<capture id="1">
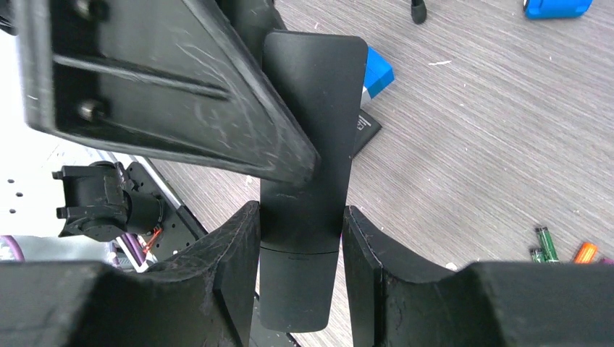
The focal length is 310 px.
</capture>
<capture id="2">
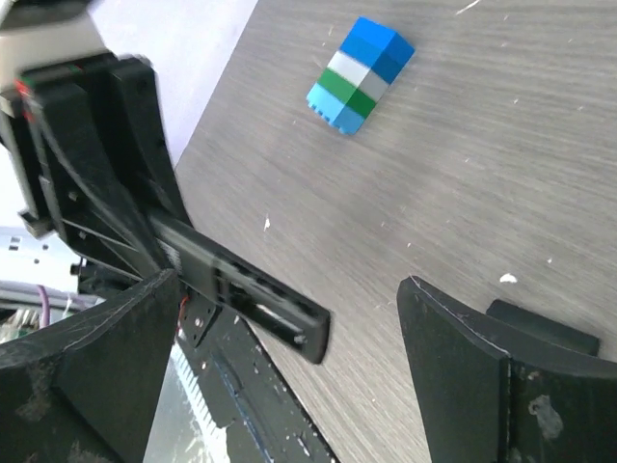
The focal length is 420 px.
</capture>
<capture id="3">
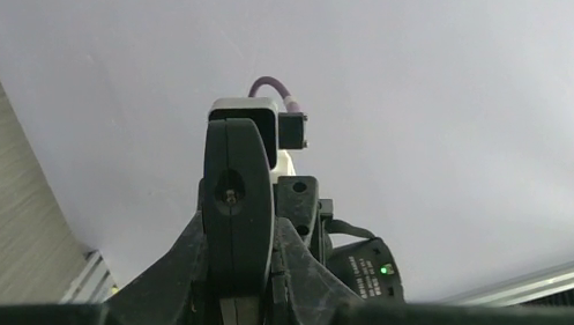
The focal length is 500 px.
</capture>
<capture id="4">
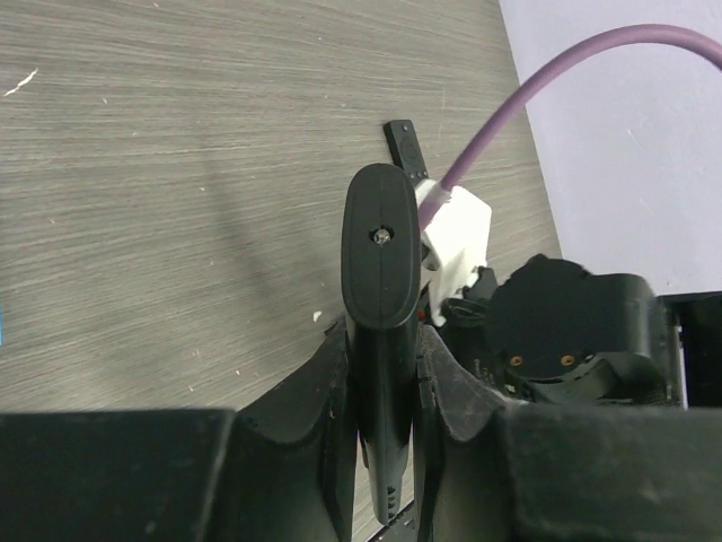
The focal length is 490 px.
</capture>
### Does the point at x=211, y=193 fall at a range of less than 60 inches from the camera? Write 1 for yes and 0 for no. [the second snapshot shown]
1

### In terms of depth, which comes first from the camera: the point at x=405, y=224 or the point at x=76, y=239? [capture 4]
The point at x=405, y=224.

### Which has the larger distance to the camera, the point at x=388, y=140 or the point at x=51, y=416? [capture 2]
The point at x=388, y=140.

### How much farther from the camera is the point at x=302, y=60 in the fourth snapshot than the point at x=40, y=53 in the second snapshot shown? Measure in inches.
9.9 inches.

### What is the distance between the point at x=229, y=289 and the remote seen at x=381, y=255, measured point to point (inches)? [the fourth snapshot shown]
11.1 inches.

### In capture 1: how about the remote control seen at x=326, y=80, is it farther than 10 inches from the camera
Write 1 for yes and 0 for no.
0

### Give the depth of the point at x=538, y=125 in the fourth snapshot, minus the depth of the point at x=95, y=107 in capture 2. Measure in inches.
22.1 inches.

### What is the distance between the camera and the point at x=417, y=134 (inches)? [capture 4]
21.3 inches.

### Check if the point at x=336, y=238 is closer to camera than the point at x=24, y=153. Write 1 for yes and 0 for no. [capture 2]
0

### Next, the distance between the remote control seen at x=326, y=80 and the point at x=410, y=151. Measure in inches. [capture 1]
11.3 inches.

